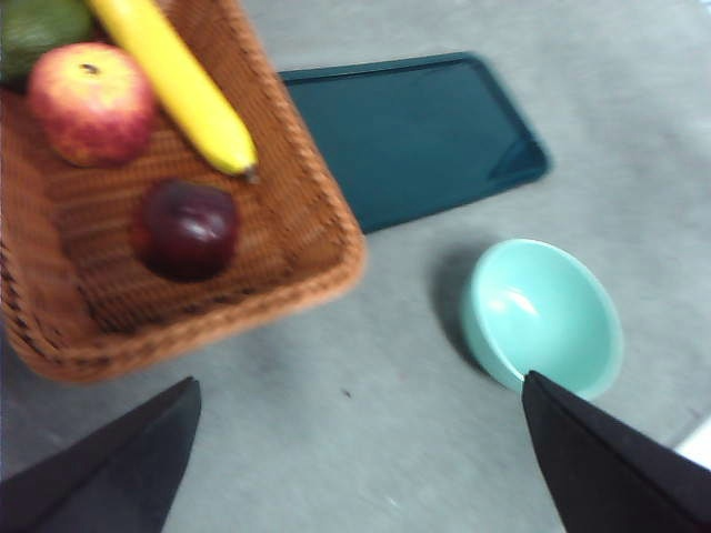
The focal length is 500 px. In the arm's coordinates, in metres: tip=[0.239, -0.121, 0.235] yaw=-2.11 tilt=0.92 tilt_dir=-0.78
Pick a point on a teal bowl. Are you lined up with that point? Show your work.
Teal bowl: at (544, 317)
Spot straight below the gripper: (259, 493)
Error right in the image ≈ 0.224 m
Error up in the image ≈ 0.141 m
Image right, in the arm's axes = (cos(yaw), sin(yaw)) = (cos(-2.11), sin(-2.11)) = (-0.513, -0.858)
Image up, in the arm's axes = (-sin(yaw), cos(yaw)) = (0.858, -0.513)
Move = error right × image right + error up × image up = 0.224 × (-0.513, -0.858) + 0.141 × (0.858, -0.513) = (0.006, -0.265) m
Goal = tip + move = (0.239, -0.121) + (0.006, -0.265) = (0.245, -0.386) m
Distance to move = √(0.006² + (-0.265)²) = 0.265 m
Lined up (within 0.02 m)? 0.265 ≥ 0.02, so no
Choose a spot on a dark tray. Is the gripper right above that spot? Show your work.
Dark tray: at (406, 133)
Spot straight below the gripper: (259, 493)
Error right in the image ≈ 0.102 m
Error up in the image ≈ 0.305 m
Image right, in the arm's axes = (cos(yaw), sin(yaw)) = (cos(-2.11), sin(-2.11)) = (-0.513, -0.858)
Image up, in the arm's axes = (-sin(yaw), cos(yaw)) = (0.858, -0.513)
Move = error right × image right + error up × image up = 0.102 × (-0.513, -0.858) + 0.305 × (0.858, -0.513) = (0.209, -0.244) m
Goal = tip + move = (0.239, -0.121) + (0.209, -0.244) = (0.448, -0.365) m
Distance to move = √(0.209² + (-0.244)²) = 0.321 m
Lined up (within 0.02 m)? 0.321 ≥ 0.02, so no
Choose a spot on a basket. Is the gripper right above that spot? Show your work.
Basket: at (323, 189)
Spot straight below the gripper: (259, 493)
Error right in the image ≈ 0.015 m
Error up in the image ≈ 0.176 m
Image right, in the arm's axes = (cos(yaw), sin(yaw)) = (cos(-2.11), sin(-2.11)) = (-0.513, -0.858)
Image up, in the arm's axes = (-sin(yaw), cos(yaw)) = (0.858, -0.513)
Move = error right × image right + error up × image up = 0.015 × (-0.513, -0.858) + 0.176 × (0.858, -0.513) = (0.143, -0.103) m
Goal = tip + move = (0.239, -0.121) + (0.143, -0.103) = (0.382, -0.224) m
Distance to move = √(0.143² + (-0.103)²) = 0.176 m
Lined up (within 0.02 m)? 0.176 ≥ 0.02, so no
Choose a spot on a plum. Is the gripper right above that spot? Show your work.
Plum: at (187, 228)
Spot straight below the gripper: (259, 493)
Error right in the image ≈ -0.062 m
Error up in the image ≈ 0.123 m
Image right, in the arm's axes = (cos(yaw), sin(yaw)) = (cos(-2.11), sin(-2.11)) = (-0.513, -0.858)
Image up, in the arm's axes = (-sin(yaw), cos(yaw)) = (0.858, -0.513)
Move = error right × image right + error up × image up = -0.062 × (-0.513, -0.858) + 0.123 × (0.858, -0.513) = (0.137, -0.010) m
Goal = tip + move = (0.239, -0.121) + (0.137, -0.010) = (0.376, -0.131) m
Distance to move = √(0.137² + (-0.010)²) = 0.137 m
Lined up (within 0.02 m)? 0.137 ≥ 0.02, so no
